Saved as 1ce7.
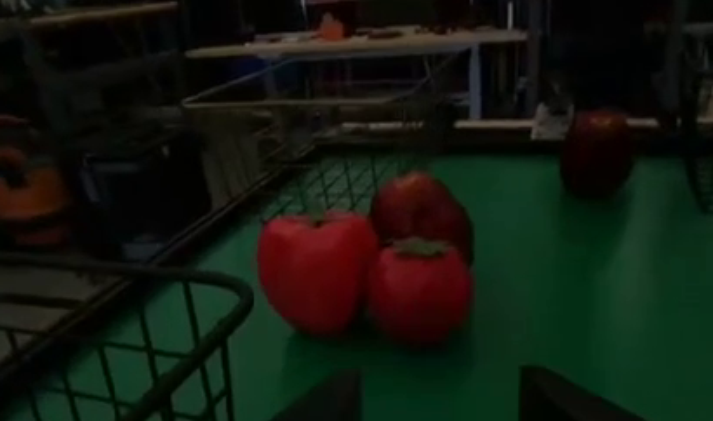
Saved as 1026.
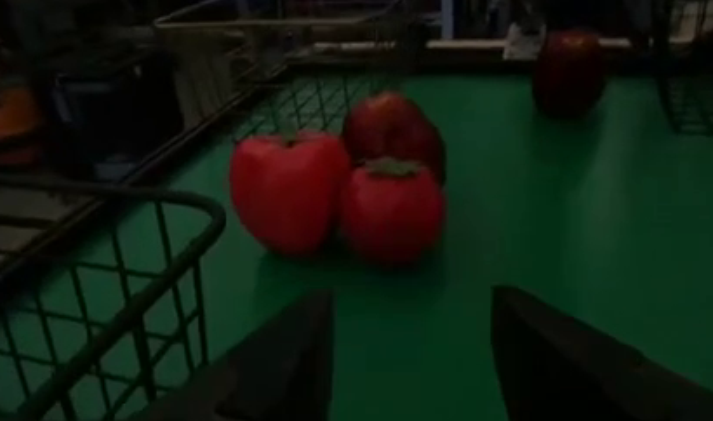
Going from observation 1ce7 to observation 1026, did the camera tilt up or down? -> down
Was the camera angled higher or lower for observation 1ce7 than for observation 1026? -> higher
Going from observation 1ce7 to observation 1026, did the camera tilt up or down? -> down
